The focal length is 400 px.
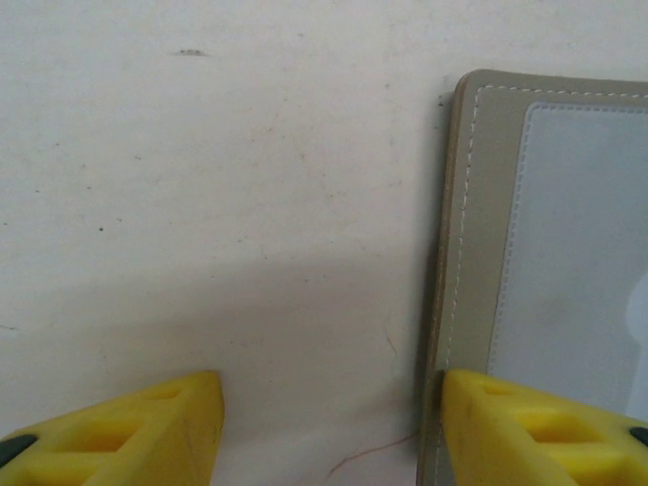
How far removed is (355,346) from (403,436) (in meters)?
0.031

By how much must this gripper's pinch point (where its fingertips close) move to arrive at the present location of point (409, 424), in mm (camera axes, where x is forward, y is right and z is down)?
(11, 21, 13)

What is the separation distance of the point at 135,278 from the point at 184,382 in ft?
0.079

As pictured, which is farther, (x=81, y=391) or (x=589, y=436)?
(x=81, y=391)

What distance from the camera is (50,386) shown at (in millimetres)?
84

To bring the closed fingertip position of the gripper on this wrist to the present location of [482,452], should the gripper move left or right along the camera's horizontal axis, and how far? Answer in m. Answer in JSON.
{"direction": "right", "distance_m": 0.027}

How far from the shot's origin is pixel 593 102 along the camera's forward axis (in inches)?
3.29

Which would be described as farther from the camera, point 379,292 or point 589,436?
point 379,292

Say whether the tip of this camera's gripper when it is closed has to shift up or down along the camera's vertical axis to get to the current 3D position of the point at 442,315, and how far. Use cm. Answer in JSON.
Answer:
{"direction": "up", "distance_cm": 1.9}

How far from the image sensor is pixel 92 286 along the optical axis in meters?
0.081

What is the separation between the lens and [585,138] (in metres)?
0.085

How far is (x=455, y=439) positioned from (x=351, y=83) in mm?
78

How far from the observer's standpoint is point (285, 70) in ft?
0.254

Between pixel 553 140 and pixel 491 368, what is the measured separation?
54mm

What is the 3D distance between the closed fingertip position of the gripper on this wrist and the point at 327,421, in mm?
12

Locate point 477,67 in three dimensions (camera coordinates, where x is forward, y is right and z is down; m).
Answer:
(0.084, 0.033, -0.037)

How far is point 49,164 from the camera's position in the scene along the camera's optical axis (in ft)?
0.241

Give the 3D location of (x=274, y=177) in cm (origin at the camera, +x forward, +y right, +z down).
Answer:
(8.2, -1.0, -1.3)

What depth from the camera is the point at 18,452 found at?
0.060 metres

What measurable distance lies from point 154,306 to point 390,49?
7.2cm

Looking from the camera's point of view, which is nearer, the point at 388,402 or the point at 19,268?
the point at 19,268

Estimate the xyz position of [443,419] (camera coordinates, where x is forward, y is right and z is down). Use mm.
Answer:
(93, 28, 42)

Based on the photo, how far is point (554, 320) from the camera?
0.313ft

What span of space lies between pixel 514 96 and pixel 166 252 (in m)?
0.078

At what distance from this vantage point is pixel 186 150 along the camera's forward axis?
7.8 centimetres
